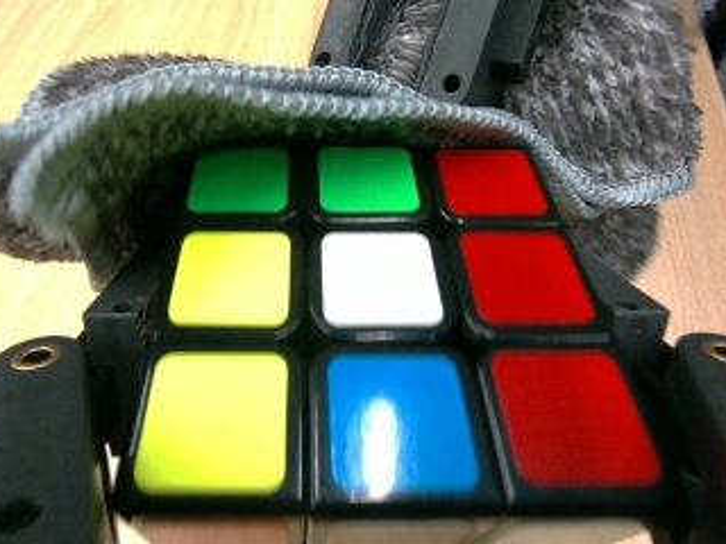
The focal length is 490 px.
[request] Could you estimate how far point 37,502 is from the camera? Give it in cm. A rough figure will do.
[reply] Approximately 5 centimeters.
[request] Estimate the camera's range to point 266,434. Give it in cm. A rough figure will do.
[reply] About 6 centimeters.
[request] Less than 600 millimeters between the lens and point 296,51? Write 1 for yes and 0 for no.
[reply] 1
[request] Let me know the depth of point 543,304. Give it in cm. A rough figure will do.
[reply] About 7 centimeters.
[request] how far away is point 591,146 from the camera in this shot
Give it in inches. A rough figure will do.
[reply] 4 inches or so.
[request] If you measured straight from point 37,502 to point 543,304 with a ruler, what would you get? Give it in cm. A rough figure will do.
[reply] Best guess: 6 centimeters.
